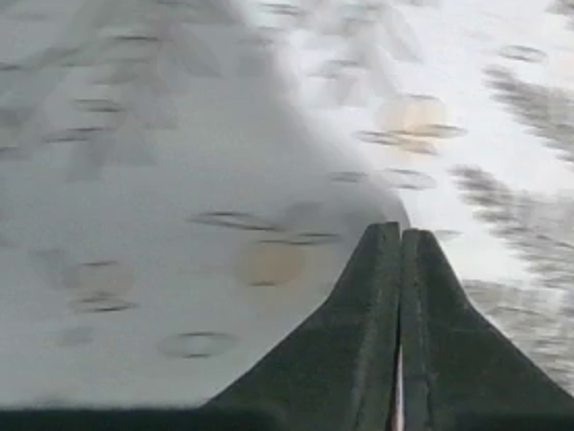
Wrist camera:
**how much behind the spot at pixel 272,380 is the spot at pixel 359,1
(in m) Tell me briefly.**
by 0.053 metres

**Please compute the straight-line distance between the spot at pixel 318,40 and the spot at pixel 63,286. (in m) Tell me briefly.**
I'd say 0.055 metres.

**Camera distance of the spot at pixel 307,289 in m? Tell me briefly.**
0.154 metres, roughly.

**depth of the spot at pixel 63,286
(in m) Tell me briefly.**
The depth is 0.146 metres.

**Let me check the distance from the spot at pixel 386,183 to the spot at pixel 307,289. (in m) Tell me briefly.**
~0.022 metres

